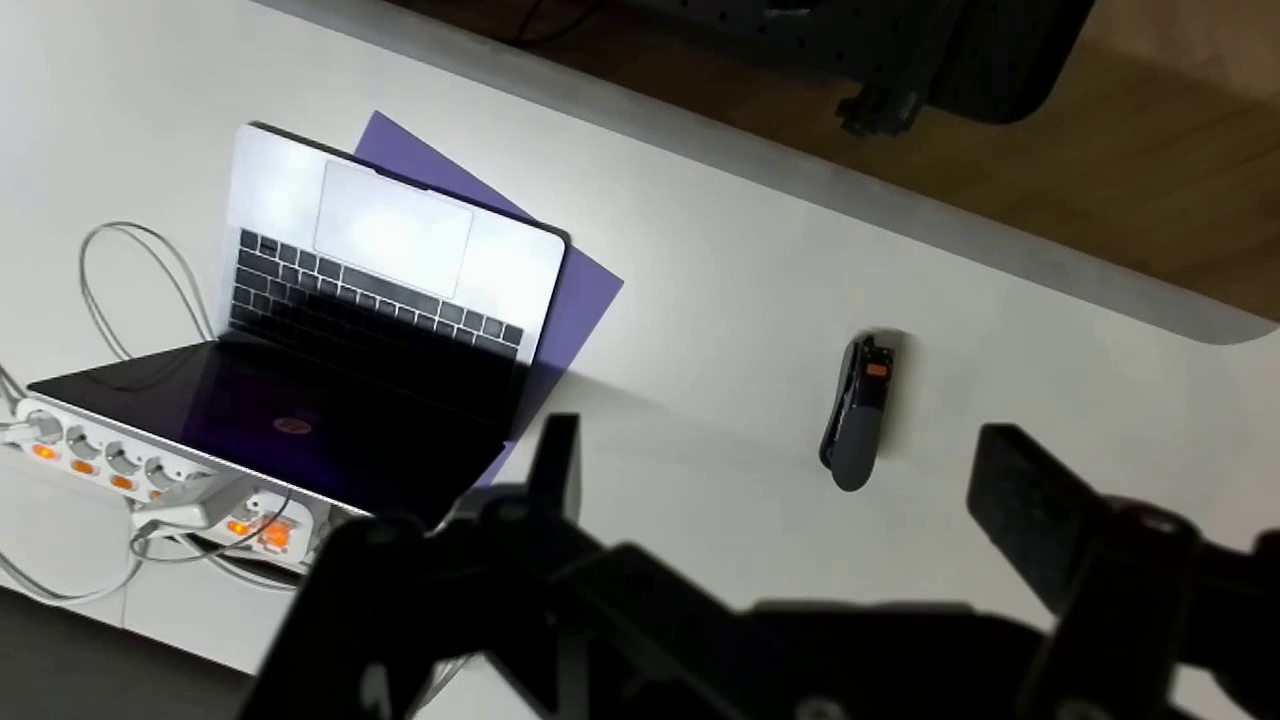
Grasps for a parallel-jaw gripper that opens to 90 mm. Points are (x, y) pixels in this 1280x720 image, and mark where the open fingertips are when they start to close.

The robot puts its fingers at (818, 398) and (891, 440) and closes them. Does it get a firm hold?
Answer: Yes

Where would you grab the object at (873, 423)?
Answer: [[826, 404], [887, 416]]

